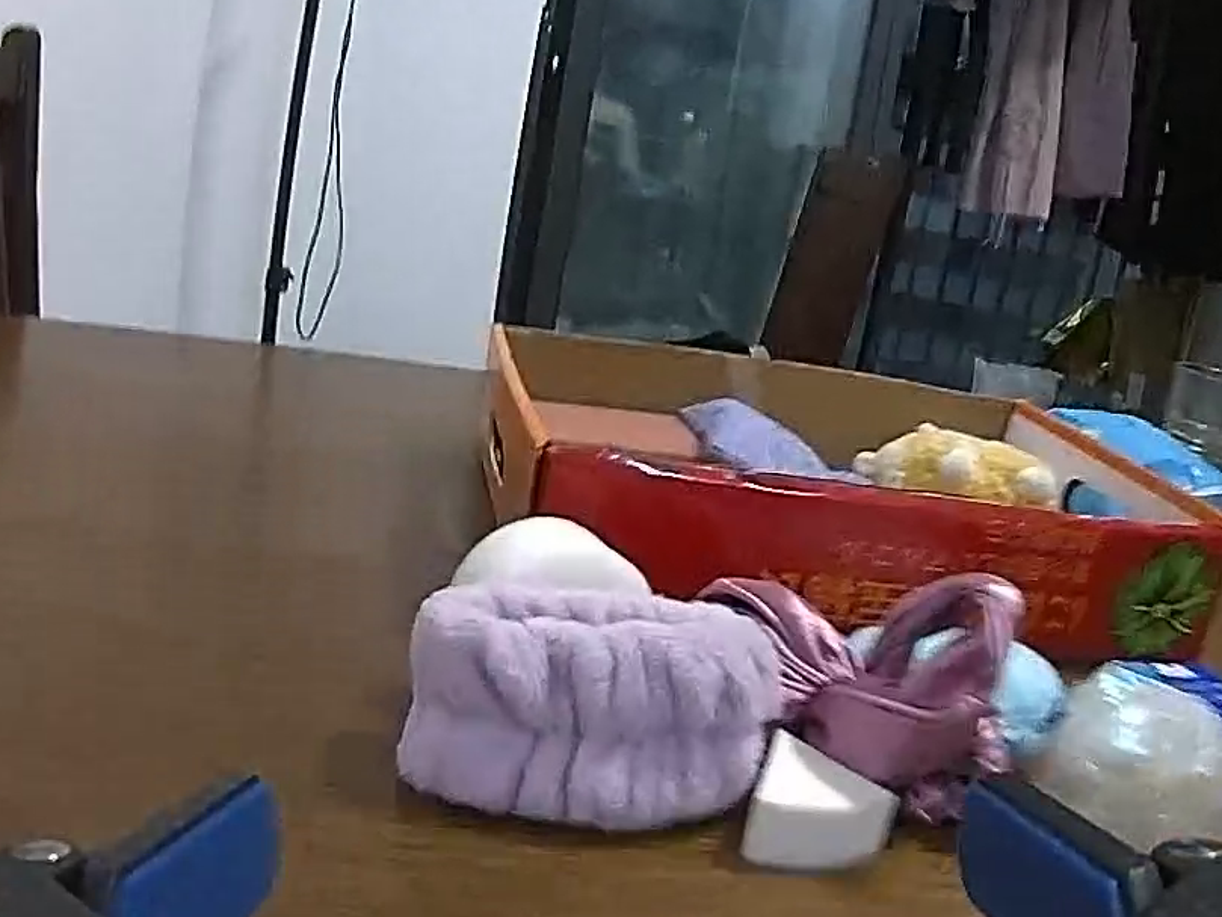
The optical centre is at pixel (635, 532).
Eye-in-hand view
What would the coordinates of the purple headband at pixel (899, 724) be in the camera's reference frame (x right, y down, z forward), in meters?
[0.076, 0.059, 0.302]

